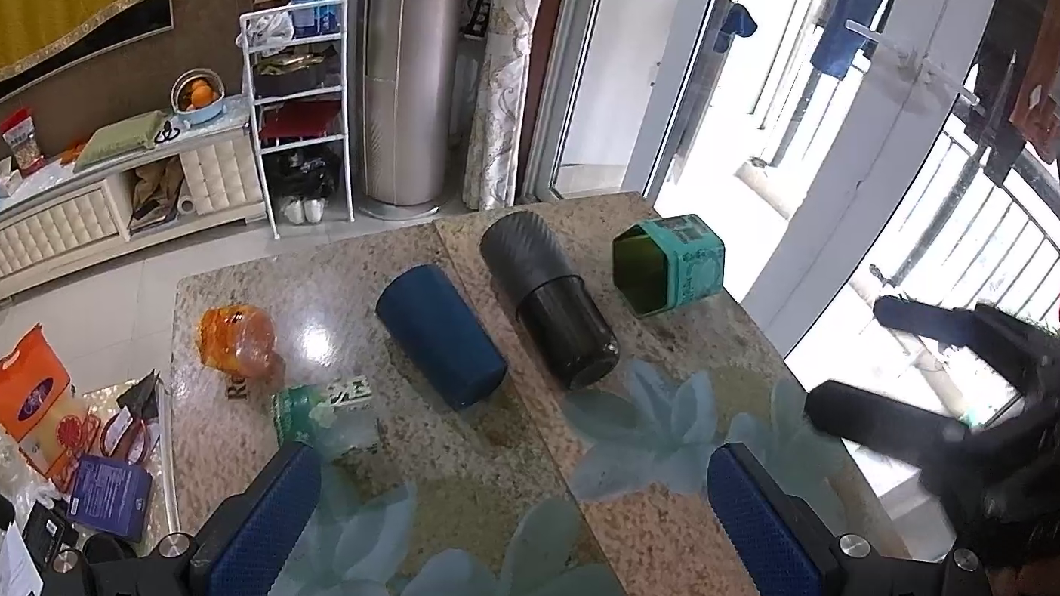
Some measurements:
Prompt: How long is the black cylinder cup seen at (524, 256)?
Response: 18.7 cm

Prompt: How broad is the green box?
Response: 9.2 cm

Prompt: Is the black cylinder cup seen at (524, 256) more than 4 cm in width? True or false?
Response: True

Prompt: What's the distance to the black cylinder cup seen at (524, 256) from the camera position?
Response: 44.2 cm

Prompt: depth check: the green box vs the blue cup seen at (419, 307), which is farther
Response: The green box

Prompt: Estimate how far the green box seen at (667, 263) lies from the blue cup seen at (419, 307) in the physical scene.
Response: 24.3 cm

